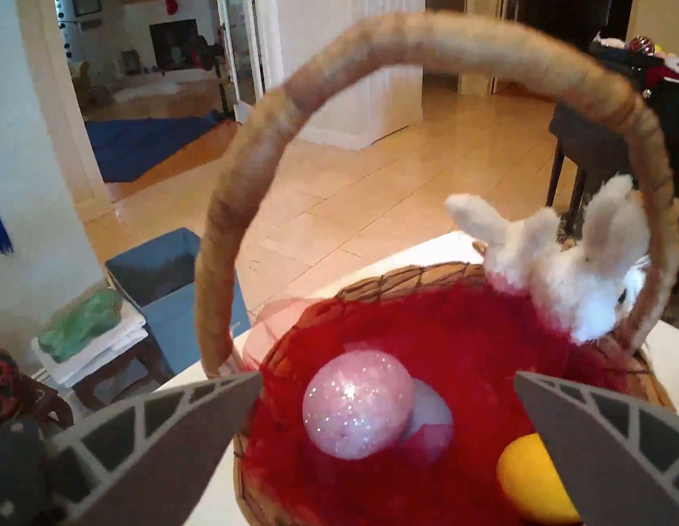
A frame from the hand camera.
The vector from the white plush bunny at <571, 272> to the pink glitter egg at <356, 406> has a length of 0.5 feet.
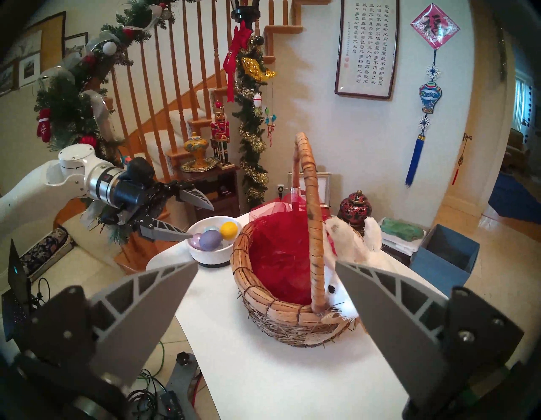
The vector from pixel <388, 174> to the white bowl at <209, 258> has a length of 4.5 feet.
